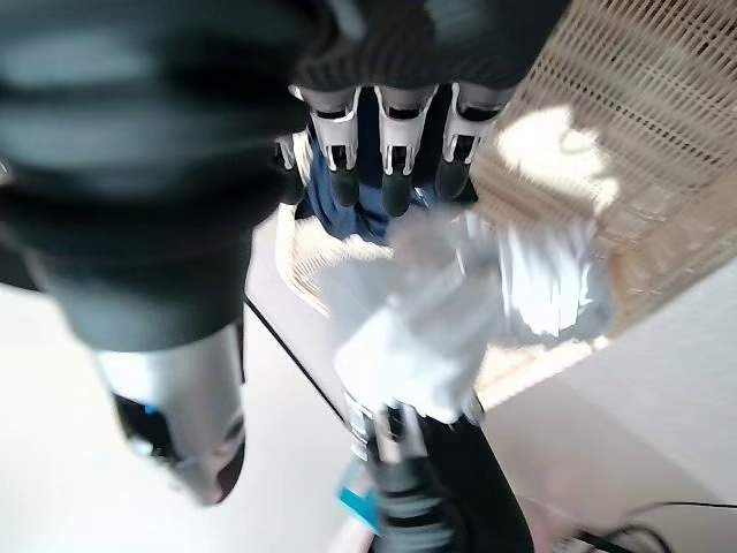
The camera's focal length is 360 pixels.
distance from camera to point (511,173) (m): 0.371
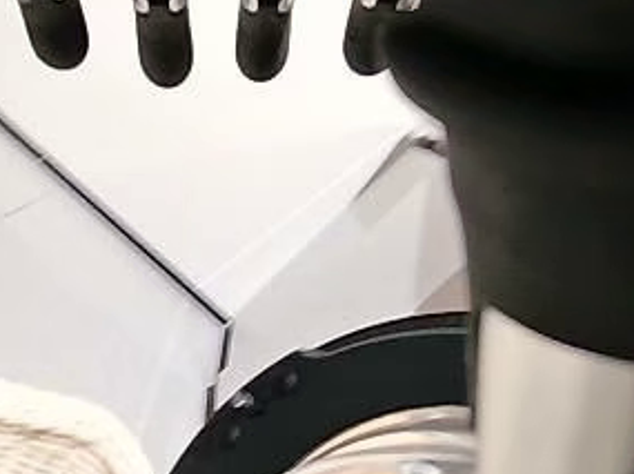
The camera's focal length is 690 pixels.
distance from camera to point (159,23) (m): 0.177
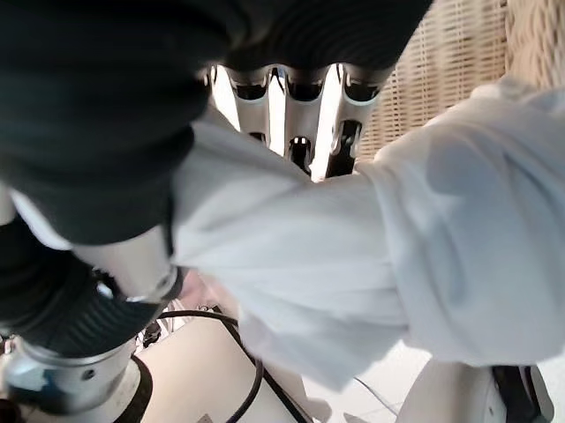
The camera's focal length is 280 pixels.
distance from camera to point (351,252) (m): 0.090
